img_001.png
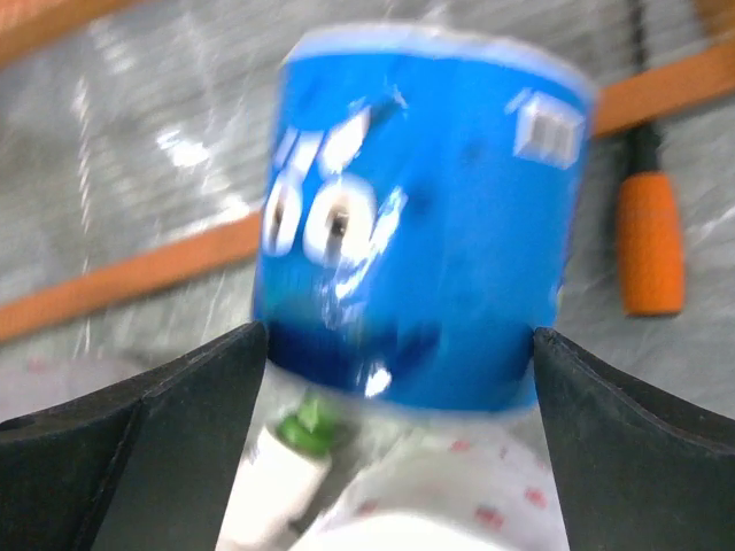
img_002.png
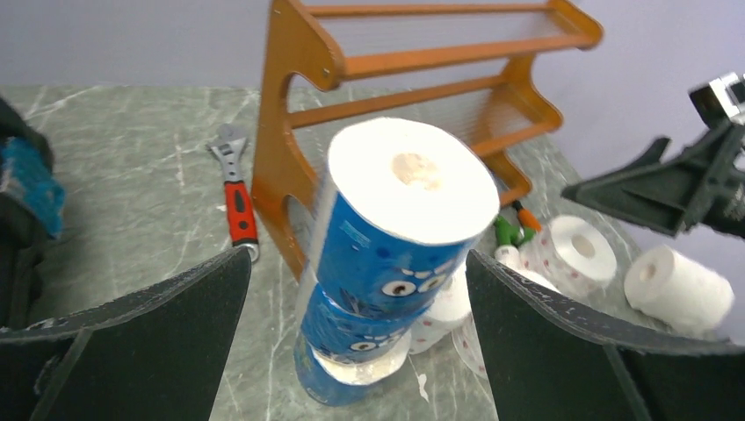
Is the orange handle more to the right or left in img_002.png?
left
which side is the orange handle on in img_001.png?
right
